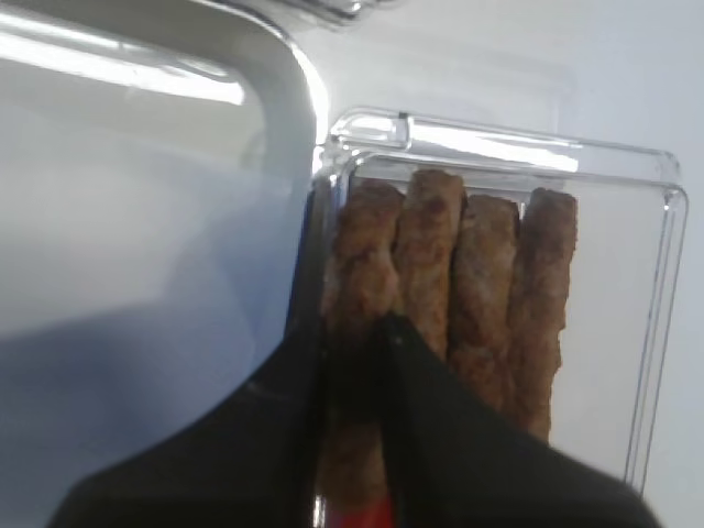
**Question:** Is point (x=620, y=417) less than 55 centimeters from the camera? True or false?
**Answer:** true

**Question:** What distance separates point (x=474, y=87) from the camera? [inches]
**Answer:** 8.3 inches

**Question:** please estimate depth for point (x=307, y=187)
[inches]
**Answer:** 6.9 inches

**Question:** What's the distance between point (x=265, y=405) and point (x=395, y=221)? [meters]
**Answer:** 0.068 meters

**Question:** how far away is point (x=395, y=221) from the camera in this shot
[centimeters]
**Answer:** 13.5 centimeters

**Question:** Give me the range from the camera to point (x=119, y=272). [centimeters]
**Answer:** 16.1 centimeters

